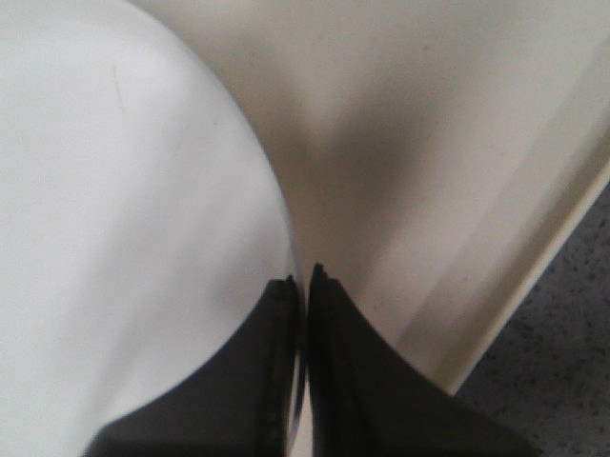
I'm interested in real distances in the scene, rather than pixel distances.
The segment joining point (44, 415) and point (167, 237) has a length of 0.078 metres.
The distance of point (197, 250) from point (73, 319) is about 0.053 metres.
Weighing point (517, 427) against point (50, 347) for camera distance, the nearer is point (517, 427).
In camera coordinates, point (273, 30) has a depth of 0.152 metres.
